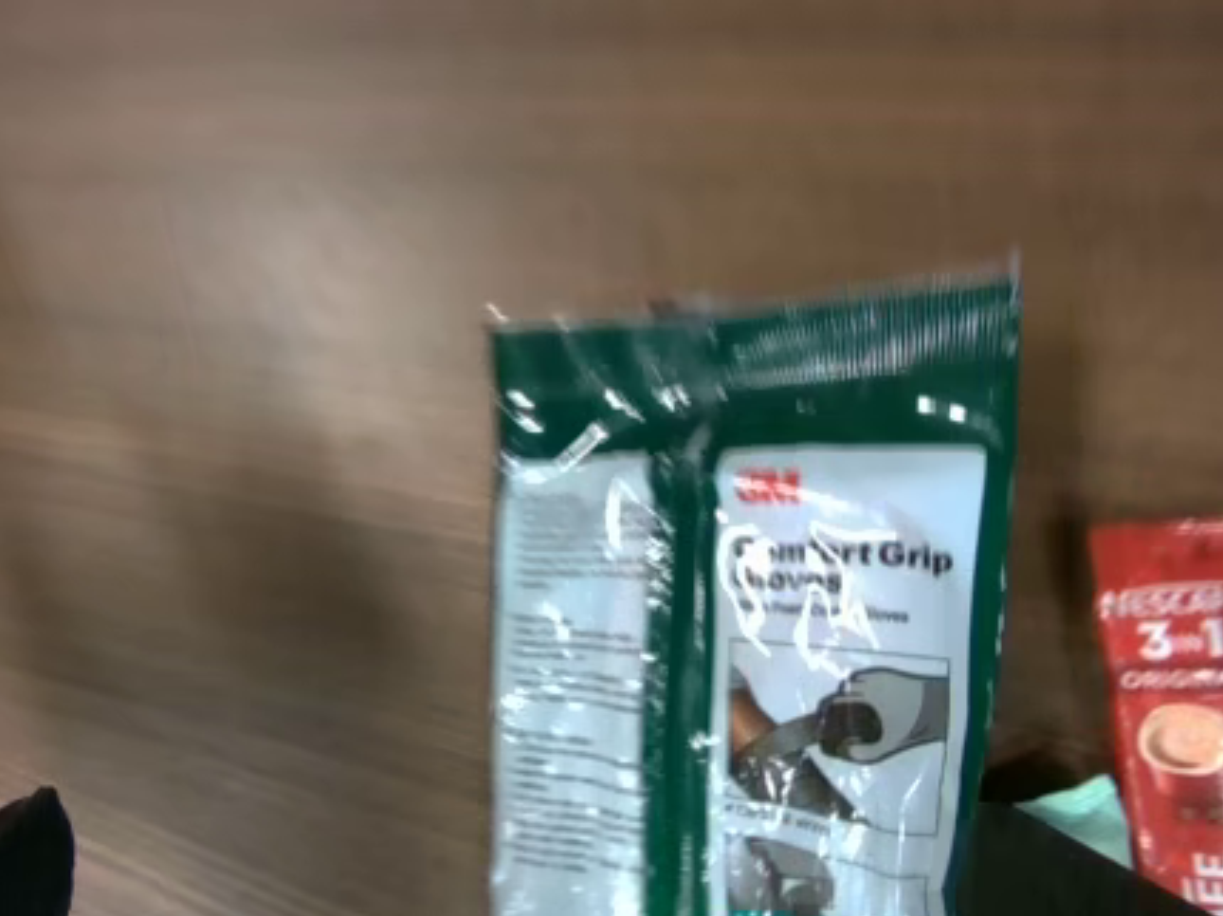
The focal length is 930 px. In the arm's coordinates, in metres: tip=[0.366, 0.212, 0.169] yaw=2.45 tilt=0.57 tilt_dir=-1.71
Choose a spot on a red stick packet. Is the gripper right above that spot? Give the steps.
Red stick packet: pixel (1170, 607)
Spot straight below the gripper: (699, 679)
Offset right in the picture: about 0.107 m
Offset up in the picture: about 0.020 m
Picture right, in the arm's axes = (cos(yaw), sin(yaw)) = (cos(2.45), sin(2.45)) = (-0.770, 0.638)
Picture up, in the arm's axes = (-sin(yaw), cos(yaw)) = (-0.638, -0.770)
Move = offset right * picture right + offset up * picture up = 0.107 * (-0.770, 0.638) + 0.020 * (-0.638, -0.770) = (-0.095, 0.053) m
New position = tip + move = (0.366, 0.212) + (-0.095, 0.053) = (0.271, 0.265) m
Distance to move = sqrt((-0.095)^2 + 0.053^2) = 0.109 m
Lined up (within 0.02 m)? 0.109 >= 0.02, so no
